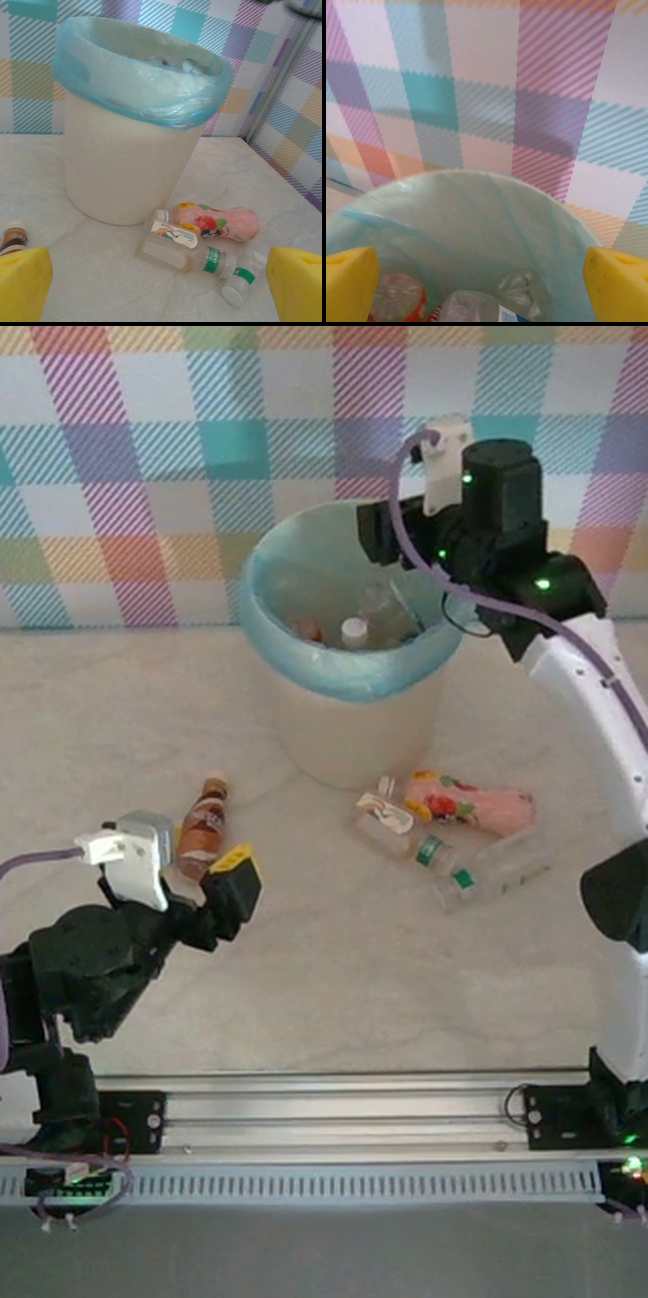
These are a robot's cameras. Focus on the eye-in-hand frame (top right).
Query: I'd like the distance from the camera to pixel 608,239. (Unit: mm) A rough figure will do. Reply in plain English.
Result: Somewhere near 423mm.
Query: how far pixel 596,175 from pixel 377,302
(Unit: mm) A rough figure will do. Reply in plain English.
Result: Straight line: 302mm.
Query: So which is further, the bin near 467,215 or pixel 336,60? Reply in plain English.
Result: Pixel 336,60, by depth.
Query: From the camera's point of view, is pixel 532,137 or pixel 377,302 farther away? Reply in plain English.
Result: Probably pixel 532,137.
